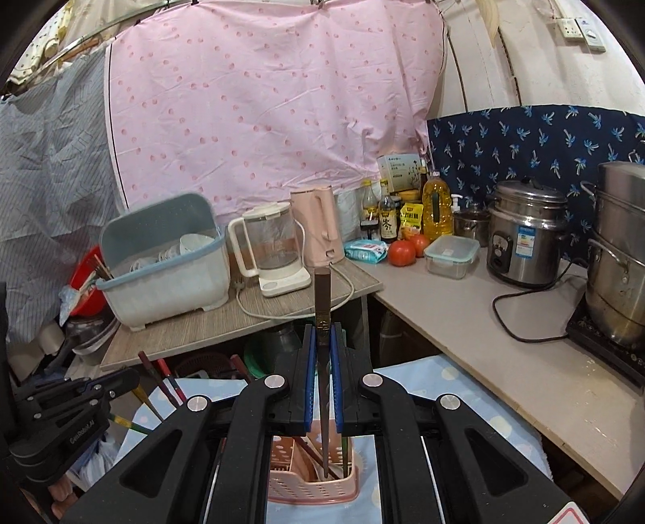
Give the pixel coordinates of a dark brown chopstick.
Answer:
(323,298)

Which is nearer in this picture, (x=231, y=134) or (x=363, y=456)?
(x=363, y=456)

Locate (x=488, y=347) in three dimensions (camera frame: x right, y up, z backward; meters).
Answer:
(0.318, -0.147, -0.392)

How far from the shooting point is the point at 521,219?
460mm

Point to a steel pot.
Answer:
[617,258]

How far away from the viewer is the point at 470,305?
1.716 feet

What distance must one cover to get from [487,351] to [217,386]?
551 millimetres

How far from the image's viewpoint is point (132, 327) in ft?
1.835

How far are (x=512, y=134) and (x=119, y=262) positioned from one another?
4.622 ft

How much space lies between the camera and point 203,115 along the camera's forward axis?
64.0 centimetres

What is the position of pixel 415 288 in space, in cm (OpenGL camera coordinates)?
(24.4, -4.7, -63.6)

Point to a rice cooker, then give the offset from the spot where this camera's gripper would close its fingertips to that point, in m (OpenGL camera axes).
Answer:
(524, 238), offset (0.492, 0.117, -0.337)

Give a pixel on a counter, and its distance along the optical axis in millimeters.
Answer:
(504, 343), 387 millimeters

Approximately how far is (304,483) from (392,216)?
0.900m

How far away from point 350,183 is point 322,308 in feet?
3.063

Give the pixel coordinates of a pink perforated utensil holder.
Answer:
(311, 487)

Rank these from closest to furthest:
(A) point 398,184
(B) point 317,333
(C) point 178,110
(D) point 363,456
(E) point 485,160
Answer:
(B) point 317,333
(D) point 363,456
(C) point 178,110
(E) point 485,160
(A) point 398,184

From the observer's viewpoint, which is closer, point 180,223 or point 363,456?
point 363,456

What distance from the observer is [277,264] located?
0.691 metres

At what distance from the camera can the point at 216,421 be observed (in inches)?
2.50

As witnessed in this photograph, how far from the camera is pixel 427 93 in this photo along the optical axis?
846 mm

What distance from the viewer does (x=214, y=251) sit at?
1.927ft
